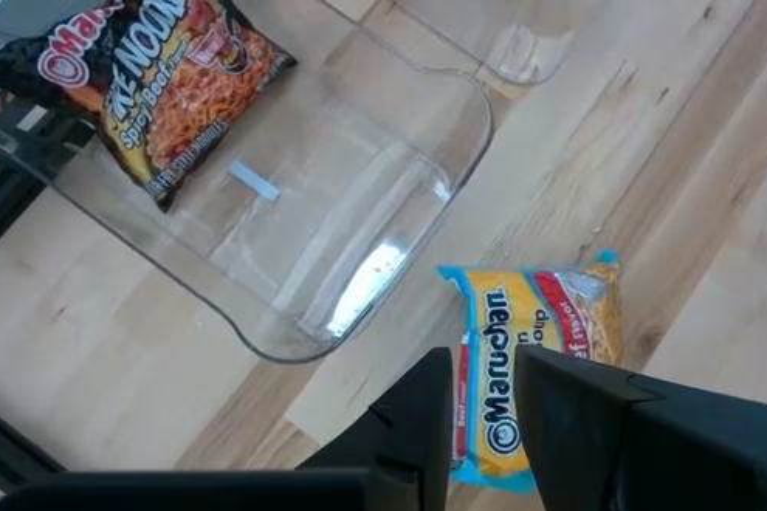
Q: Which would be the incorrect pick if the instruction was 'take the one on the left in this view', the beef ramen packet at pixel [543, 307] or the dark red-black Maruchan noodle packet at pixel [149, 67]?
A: The beef ramen packet
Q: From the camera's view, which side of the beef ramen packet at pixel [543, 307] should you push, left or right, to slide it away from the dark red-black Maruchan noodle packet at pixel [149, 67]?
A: Left
